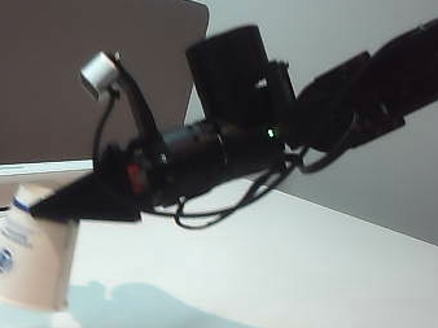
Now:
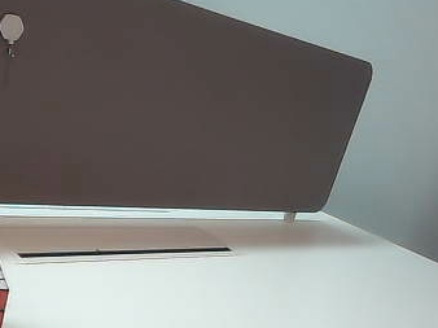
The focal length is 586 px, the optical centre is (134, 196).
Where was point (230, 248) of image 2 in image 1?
hidden
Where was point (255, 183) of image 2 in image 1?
[105, 131]
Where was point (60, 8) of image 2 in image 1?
out of view
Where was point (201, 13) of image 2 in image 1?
out of view
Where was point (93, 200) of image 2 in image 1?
out of view
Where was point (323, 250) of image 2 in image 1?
hidden
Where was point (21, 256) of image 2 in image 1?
out of view
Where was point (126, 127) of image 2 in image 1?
out of view
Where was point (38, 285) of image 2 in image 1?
out of view
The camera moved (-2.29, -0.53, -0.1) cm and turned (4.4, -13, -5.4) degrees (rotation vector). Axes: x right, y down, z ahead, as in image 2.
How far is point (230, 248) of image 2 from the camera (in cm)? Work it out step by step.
In image 1: hidden, so can't triangulate
Estimated depth ≈ 92.6 cm
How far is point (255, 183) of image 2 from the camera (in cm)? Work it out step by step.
In image 1: (105, 131)
Lens distortion: small
Corrected for the turn = (105, 131) rotated by (-4.4, 13, 5.4) degrees = (243, 180)
Shift in x = 243 − 255 = -12 px
Pixels from centre = 243 − 134 = 109 px
Depth = (focal length × move right − pixels from centre × move ahead) ÷ shift = (586 × (-2.29) − 109 × (-0.1)) ÷ (-12) = (-1341.94 − (-10.9)) ÷ (-12) = -1331.04 ÷ (-12) = 110.9 cm
